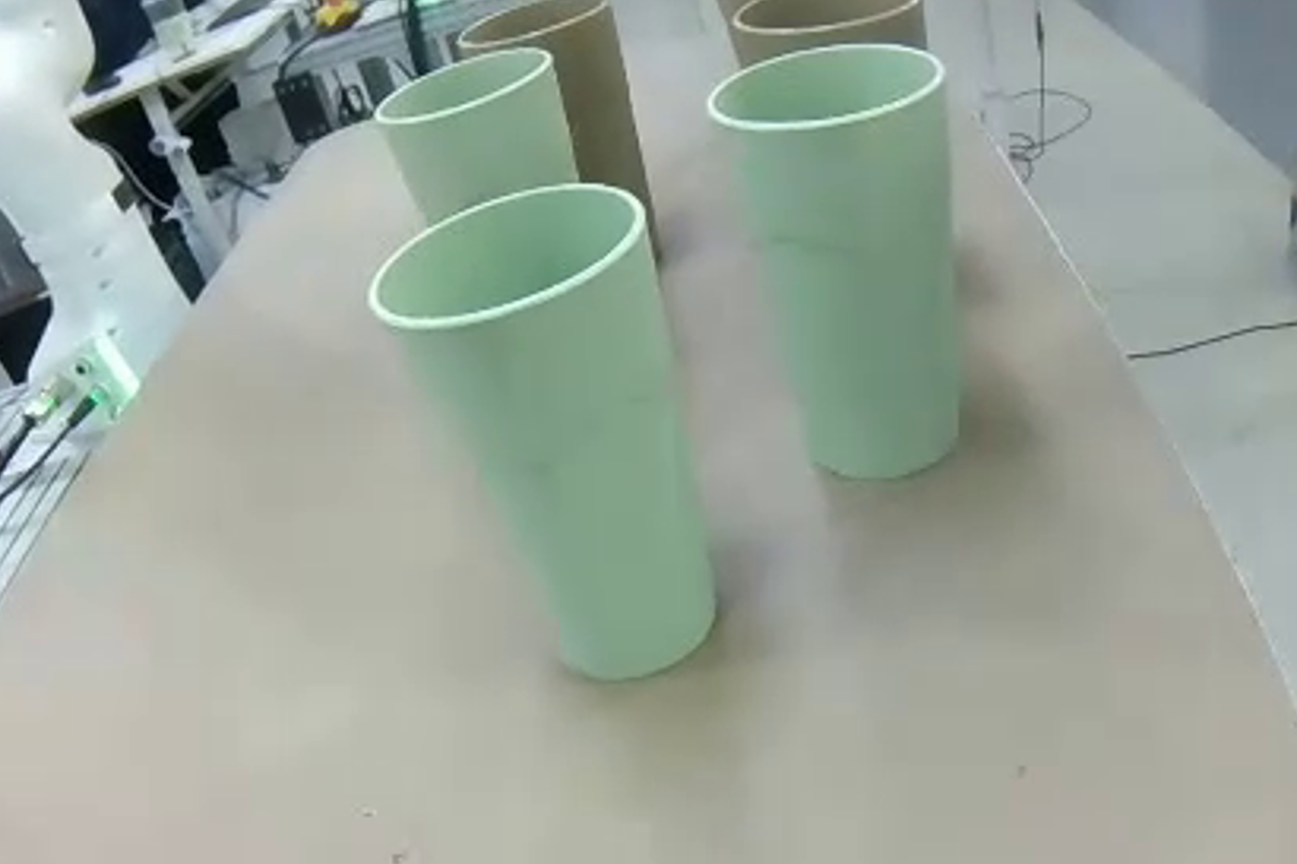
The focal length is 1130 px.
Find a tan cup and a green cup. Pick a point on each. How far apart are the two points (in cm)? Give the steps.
Tan cup: pixel (896, 7), depth ≈ 43.6 cm
Green cup: pixel (523, 311), depth ≈ 30.3 cm
Gap across the image ≈ 23.3 cm
Depth gap = 43.6 - 30.3 = 13.3 cm
Straight-line distance = √(gap across the image² + depth gap²) = √(23.3² + 13.3²) = 26.8 cm
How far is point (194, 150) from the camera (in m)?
2.659
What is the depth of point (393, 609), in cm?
48.6
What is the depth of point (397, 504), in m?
0.544
